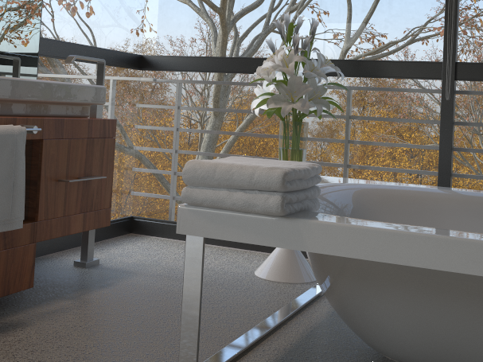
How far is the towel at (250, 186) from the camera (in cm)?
204.9
